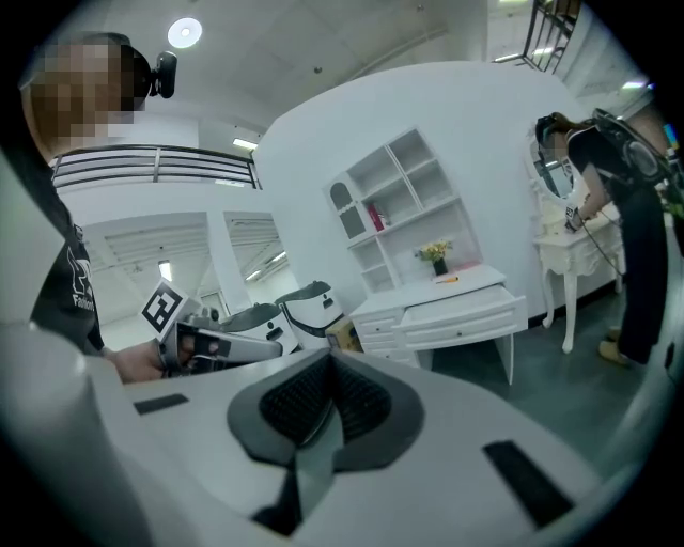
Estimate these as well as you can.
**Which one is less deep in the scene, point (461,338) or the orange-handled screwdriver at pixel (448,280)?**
point (461,338)

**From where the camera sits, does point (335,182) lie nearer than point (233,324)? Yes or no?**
no

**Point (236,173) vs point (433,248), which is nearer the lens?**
point (433,248)

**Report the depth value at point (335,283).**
approximately 1.950 m

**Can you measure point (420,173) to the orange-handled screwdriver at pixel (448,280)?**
approximately 0.870 m

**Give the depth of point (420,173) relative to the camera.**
approximately 1.098 m

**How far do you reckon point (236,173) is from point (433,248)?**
approximately 3.097 m

